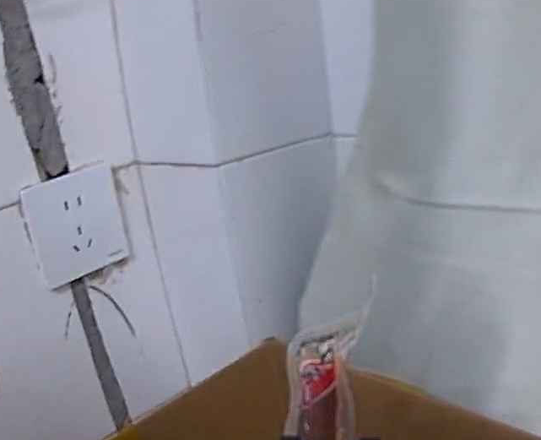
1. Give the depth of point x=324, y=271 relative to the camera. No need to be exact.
36 cm
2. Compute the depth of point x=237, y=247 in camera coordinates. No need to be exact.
39 cm
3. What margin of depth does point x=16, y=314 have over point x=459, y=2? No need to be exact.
17 cm
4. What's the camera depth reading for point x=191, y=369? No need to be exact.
52 cm
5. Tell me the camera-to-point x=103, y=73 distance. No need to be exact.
43 cm
